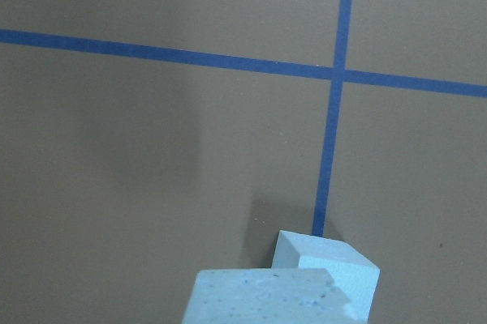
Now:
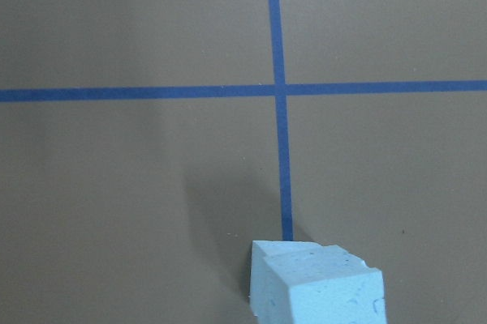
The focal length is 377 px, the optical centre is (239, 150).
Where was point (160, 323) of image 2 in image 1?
[174, 296]
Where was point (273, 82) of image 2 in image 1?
[331, 65]
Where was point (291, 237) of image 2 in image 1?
[321, 232]
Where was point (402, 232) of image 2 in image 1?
[439, 246]
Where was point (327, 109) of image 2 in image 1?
[384, 104]
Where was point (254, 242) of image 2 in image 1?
[281, 232]
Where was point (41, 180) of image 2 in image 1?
[75, 132]
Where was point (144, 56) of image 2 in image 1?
[198, 17]
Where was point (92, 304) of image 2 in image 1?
[109, 265]
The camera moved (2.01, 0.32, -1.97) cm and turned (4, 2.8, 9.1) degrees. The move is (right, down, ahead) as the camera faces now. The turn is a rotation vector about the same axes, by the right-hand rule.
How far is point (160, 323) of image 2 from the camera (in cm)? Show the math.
Same point in image 1: (174, 296)
Lens distortion: small
Corrected for the turn = (174, 296) rotated by (-4, -2.8, -9.1) degrees = (180, 339)
Disparity in x = 180 - 160 = 20 px
Pixels from centre = 180 - 239 = -59 px
Depth = (focal length * move right - pixels from centre * move ahead) / disparity = (377 * 2.01 - (-59) * (-1.97)) / 20 = (757.77 - 116.23) / 20 = 641.54 / 20 = 32.1 cm
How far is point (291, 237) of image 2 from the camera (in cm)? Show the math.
Same point in image 1: (321, 232)
Lens distortion: small
Corrected for the turn = (321, 232) rotated by (-4, -2.8, -9.1) degrees = (317, 246)
Disparity in x = 317 - 291 = 26 px
Pixels from centre = 317 - 239 = 78 px
Depth = (focal length * move right - pixels from centre * move ahead) / disparity = (377 * 2.01 - 78 * (-1.97)) / 26 = (757.77 - (-153.66)) / 26 = 911.43 / 26 = 35.1 cm
